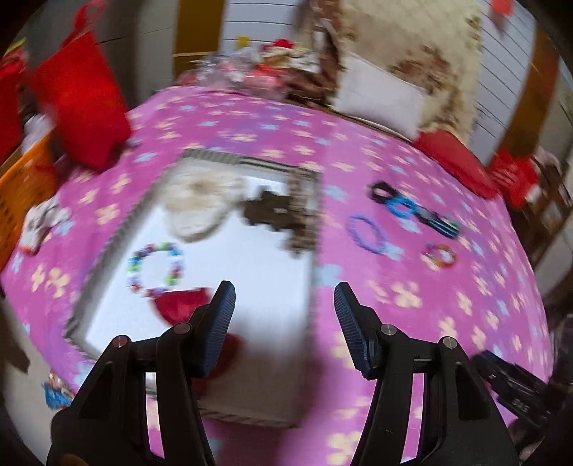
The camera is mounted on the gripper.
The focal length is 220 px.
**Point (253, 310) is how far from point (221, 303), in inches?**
Roughly 4.8 in

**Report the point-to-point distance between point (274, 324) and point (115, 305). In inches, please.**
Roughly 6.8 in

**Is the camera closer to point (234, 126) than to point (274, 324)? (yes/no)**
No

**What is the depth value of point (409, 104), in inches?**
Roughly 30.6 in

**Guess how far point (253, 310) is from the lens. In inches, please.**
Roughly 8.3 in

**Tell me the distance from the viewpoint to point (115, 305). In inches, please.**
Roughly 6.9 in

